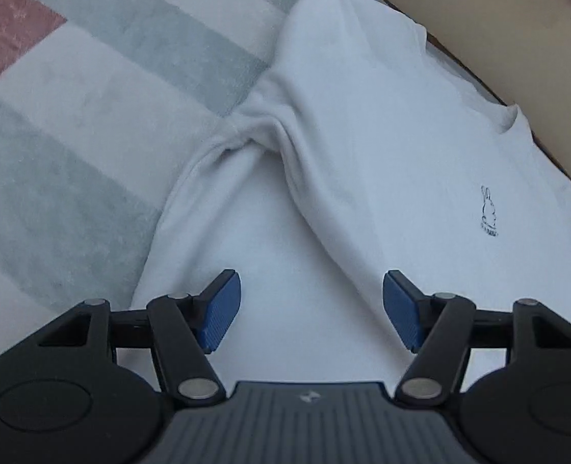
(1) So how far away from us is the striped blanket at (47, 89) in this picture?
A. 15.2 cm
B. 33.4 cm
C. 73.2 cm
Solution: A
(2) Hey, which is nearer the camera, the white T-shirt at (405, 159) or point (17, 180)?
A. point (17, 180)
B. the white T-shirt at (405, 159)
Solution: A
(3) Out of point (403, 156) and point (131, 36), which one is the farther away?
A. point (403, 156)
B. point (131, 36)
Solution: A
(4) Where along the depth axis is point (413, 303), counting from the camera?
A. 19.4 cm
B. 34.0 cm
C. 11.1 cm
D. 6.4 cm
Solution: C
(5) Can you tell me whether point (72, 365) or point (275, 378) is closer to the camera?
A. point (72, 365)
B. point (275, 378)
Solution: A
(6) Distance from camera to point (416, 262): does it exceed 10 cm?
A. Yes
B. No
Solution: A
(7) How far is it from the white T-shirt at (405, 159) over to the striped blanket at (47, 89)?
A. 22.2 cm
B. 15.2 cm
C. 7.2 cm
D. 10.5 cm
Solution: A
